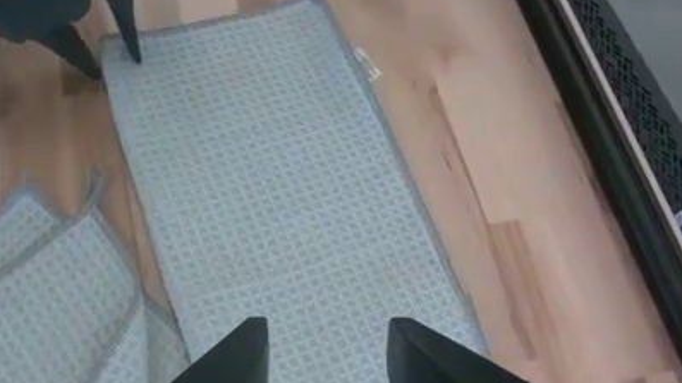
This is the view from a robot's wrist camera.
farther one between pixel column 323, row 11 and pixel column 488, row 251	pixel column 323, row 11
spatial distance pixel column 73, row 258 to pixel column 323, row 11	258 mm
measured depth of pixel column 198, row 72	391 mm
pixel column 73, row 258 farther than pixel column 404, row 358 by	221 mm
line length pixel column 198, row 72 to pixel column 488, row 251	232 mm
